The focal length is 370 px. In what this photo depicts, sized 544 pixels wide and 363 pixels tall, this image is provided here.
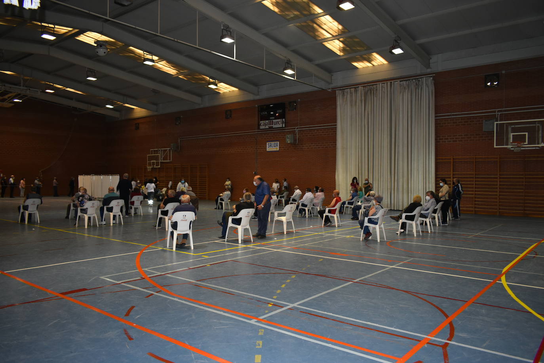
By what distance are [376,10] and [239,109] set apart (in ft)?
38.3

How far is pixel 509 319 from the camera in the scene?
382 centimetres

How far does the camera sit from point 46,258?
259 inches

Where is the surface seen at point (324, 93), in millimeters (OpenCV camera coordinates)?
(2646, -4444, 18891)

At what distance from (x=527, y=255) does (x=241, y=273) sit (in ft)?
17.9

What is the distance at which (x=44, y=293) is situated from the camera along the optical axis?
4602 millimetres

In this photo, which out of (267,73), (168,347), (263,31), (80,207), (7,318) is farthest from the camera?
(267,73)

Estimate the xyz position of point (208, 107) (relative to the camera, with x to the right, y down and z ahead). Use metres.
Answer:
(-4.00, -4.66, 23.75)

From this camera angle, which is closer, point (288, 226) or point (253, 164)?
point (288, 226)

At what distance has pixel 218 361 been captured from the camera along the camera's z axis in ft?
9.66

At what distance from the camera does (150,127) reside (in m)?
27.1

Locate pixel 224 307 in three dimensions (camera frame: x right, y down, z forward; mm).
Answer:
(-526, 1396, 4160)

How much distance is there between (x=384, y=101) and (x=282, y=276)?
13.4 metres

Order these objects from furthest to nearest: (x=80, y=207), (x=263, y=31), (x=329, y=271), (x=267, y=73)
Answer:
(x=267, y=73), (x=263, y=31), (x=80, y=207), (x=329, y=271)

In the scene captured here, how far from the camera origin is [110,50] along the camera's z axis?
1719 centimetres

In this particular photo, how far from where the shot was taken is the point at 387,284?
510cm

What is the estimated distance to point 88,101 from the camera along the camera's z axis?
26984 millimetres

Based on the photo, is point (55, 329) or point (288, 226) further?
point (288, 226)

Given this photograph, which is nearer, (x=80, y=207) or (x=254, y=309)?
(x=254, y=309)

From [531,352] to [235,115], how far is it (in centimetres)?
2052

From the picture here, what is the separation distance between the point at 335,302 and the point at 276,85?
17257mm

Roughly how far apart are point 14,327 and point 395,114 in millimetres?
15970

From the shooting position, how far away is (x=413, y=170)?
16.0 metres
